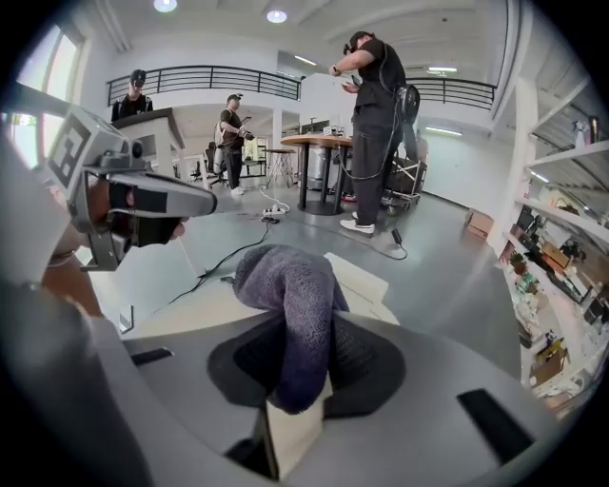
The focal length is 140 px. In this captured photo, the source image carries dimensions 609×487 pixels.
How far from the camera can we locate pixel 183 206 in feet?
0.354

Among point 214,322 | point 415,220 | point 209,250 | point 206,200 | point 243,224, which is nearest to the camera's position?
point 206,200

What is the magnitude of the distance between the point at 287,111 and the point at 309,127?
4.809ft

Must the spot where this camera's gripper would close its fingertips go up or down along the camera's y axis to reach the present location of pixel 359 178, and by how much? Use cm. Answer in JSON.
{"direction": "up", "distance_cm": 48.5}

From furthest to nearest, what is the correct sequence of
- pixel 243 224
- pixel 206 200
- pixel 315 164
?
1. pixel 315 164
2. pixel 243 224
3. pixel 206 200

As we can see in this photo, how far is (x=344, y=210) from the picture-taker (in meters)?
1.693

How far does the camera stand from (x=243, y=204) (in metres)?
1.772

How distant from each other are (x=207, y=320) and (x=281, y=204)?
1.537 metres

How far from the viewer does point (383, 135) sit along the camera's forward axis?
744mm

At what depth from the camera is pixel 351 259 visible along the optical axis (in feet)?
2.881

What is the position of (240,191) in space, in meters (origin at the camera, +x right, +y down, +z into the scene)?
(-1.203, -0.863, 2.425)

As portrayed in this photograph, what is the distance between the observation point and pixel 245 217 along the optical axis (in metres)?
1.371

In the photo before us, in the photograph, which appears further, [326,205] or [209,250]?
[326,205]

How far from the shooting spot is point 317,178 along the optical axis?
243.3 cm

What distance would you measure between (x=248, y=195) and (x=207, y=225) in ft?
3.793

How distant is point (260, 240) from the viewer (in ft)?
3.310

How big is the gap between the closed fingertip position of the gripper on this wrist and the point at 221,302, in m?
0.614

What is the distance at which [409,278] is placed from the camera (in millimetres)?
726

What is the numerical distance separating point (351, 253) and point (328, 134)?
94.6cm

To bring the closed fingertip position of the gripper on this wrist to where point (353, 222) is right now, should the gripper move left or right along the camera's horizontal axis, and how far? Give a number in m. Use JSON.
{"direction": "right", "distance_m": 0.416}

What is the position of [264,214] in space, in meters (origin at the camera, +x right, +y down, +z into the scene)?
(-0.423, -0.245, 1.404)

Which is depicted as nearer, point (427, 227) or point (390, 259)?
point (390, 259)

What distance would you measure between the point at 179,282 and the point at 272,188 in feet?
7.804

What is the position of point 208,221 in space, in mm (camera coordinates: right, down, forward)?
(-980, -178, 1283)

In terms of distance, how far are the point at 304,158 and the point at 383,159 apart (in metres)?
0.834

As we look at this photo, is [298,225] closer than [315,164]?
Yes

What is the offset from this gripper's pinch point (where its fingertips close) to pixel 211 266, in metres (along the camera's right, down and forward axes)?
(-0.534, 0.108, 0.623)
